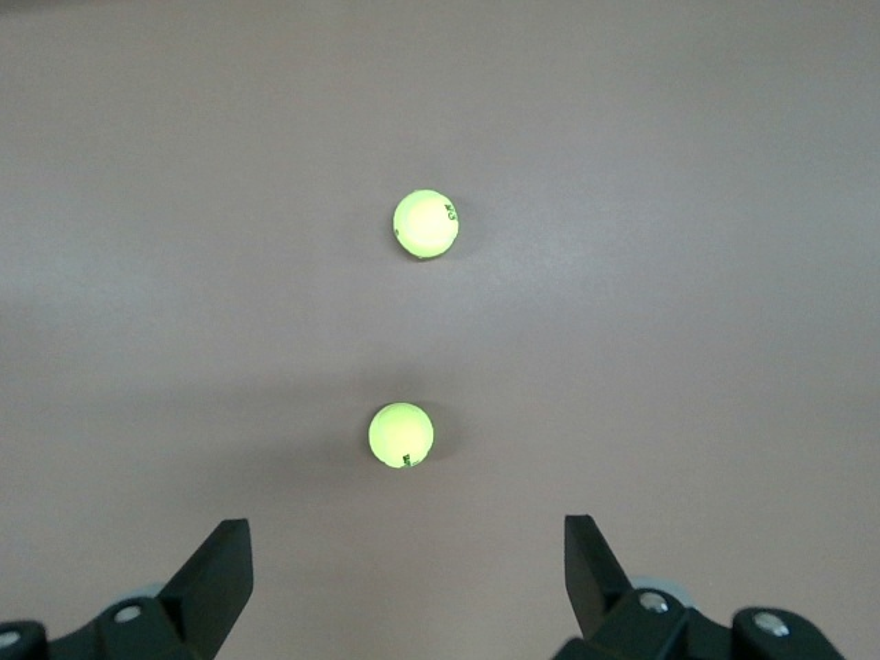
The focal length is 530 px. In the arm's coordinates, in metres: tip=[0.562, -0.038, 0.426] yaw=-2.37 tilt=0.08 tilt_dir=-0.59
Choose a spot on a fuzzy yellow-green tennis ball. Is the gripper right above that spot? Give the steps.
Fuzzy yellow-green tennis ball: at (402, 432)
Spot straight below the gripper: (437, 372)
Offset right in the image ≈ -0.036 m
Offset up in the image ≈ -0.056 m
Image right, in the arm's axes = (cos(yaw), sin(yaw)) = (cos(-2.37), sin(-2.37)) = (-0.717, -0.697)
Image up, in the arm's axes = (-sin(yaw), cos(yaw)) = (0.697, -0.717)
Move = offset right × image right + offset up × image up = -0.036 × (-0.717, -0.697) + (-0.056) × (0.697, -0.717) = (-0.013, 0.065) m
Target = tip + move = (0.562, -0.038) + (-0.013, 0.065) = (0.549, 0.027) m
Length of the move = √((-0.013)² + 0.065²) = 0.066 m
Lined up (within 0.02 m)? 0.066 ≥ 0.02, so no
